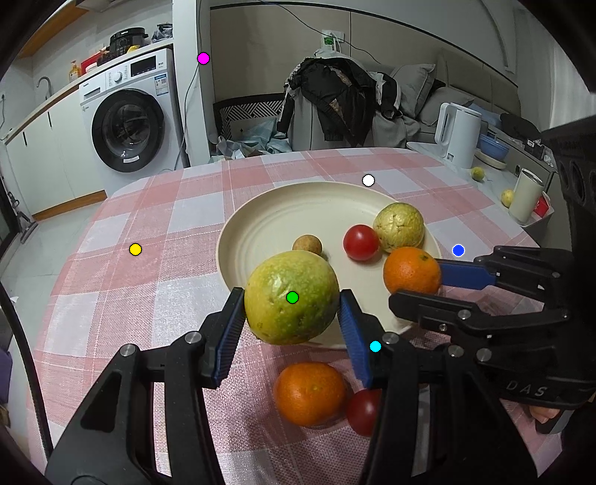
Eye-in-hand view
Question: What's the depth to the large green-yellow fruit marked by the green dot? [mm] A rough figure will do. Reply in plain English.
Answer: The distance from the camera to the large green-yellow fruit marked by the green dot is 90 millimetres.

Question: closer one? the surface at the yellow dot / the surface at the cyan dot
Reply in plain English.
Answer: From the camera's viewpoint, the closer of the surface at the yellow dot and the surface at the cyan dot is the surface at the cyan dot.

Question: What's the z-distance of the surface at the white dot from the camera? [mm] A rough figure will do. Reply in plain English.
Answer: Measured from the camera, the surface at the white dot is 334 millimetres away.

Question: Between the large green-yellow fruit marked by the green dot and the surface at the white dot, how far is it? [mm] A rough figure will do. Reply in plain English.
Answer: As the crow flies, the surface at the white dot to the large green-yellow fruit marked by the green dot is 291 millimetres.

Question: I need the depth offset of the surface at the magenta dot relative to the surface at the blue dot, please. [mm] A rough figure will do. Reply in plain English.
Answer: The depth gap between the surface at the blue dot and the farther surface at the magenta dot is 740 millimetres.

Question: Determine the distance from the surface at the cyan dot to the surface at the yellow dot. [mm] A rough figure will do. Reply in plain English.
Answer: The real-world distance between the surface at the cyan dot and the surface at the yellow dot is approximately 254 millimetres.

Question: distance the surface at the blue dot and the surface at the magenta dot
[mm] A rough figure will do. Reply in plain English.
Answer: The surface at the magenta dot lies at a distance from the surface at the blue dot of about 1448 millimetres.

